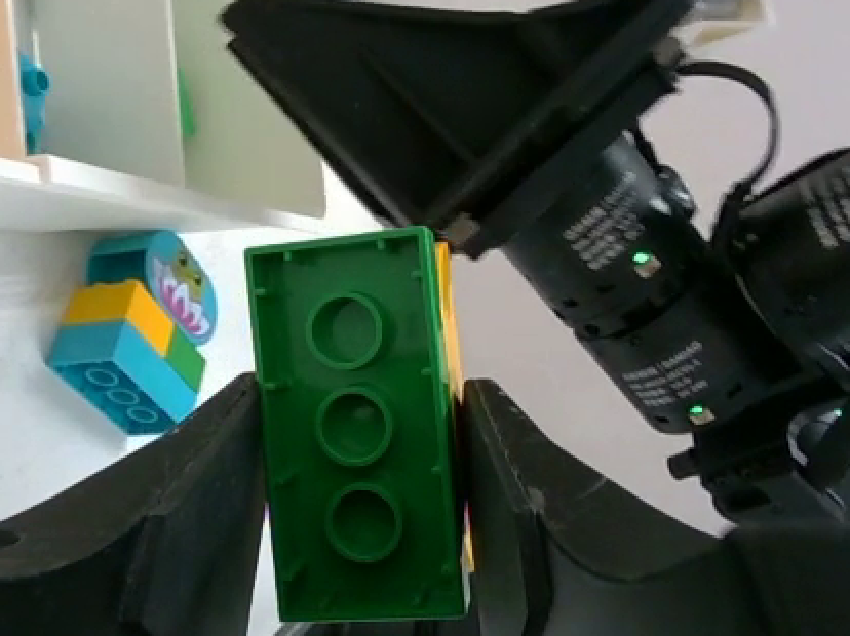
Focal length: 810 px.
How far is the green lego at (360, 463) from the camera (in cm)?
14.0
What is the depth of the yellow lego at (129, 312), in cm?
32.4
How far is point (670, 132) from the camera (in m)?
0.770
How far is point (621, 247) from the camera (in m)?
0.254
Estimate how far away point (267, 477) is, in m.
0.137
